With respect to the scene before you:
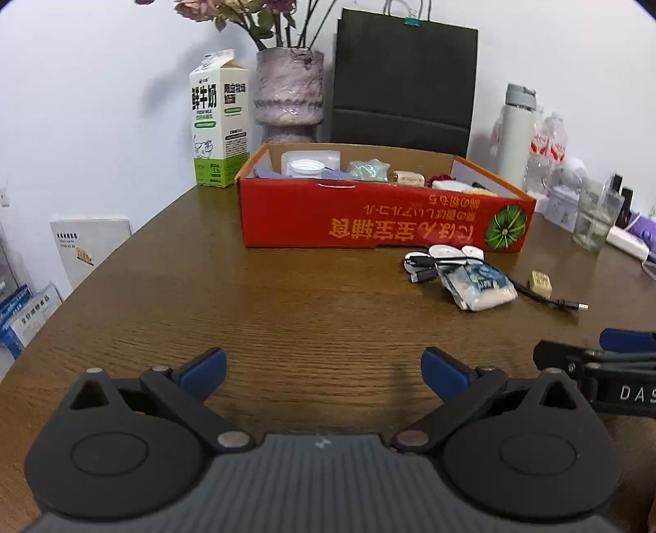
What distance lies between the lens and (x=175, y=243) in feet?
0.995

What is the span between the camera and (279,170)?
46.5cm

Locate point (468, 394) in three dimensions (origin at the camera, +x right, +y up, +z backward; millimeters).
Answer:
(41, -35, -77)

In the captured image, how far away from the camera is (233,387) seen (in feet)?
0.525

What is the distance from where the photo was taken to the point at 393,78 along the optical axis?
0.440m

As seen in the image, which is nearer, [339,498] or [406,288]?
[339,498]

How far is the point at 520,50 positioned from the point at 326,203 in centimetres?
63.6

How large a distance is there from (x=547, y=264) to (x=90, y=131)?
3.450 ft

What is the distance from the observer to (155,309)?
212mm

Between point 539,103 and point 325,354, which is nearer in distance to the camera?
point 325,354

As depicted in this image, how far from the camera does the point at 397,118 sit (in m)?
0.475

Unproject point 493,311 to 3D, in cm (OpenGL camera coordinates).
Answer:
(14.0, -3.2, -22.7)

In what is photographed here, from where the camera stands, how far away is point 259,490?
0.043m

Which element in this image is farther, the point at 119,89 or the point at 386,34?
the point at 119,89

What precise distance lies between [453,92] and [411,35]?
0.128 metres

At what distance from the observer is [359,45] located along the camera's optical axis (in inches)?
16.30

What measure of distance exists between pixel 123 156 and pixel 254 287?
2.311 feet

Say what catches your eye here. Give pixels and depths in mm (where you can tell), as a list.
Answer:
- plastic snack packet (478, 287): 230 mm
- red cardboard box (369, 219): 284 mm
- milk carton (219, 123): 408 mm
- black paper bag (404, 82): 441 mm
- black USB cable (545, 299)
